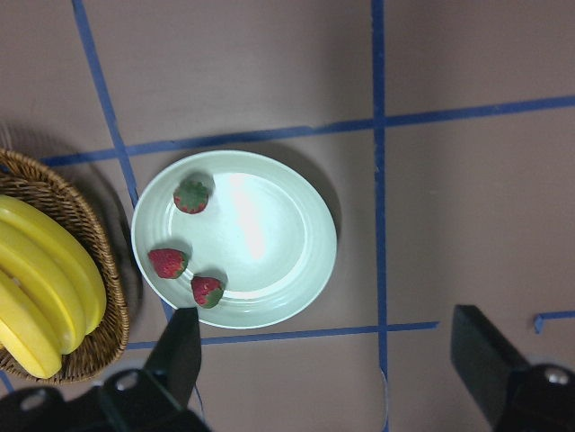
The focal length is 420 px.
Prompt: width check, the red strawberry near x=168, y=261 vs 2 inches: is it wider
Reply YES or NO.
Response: NO

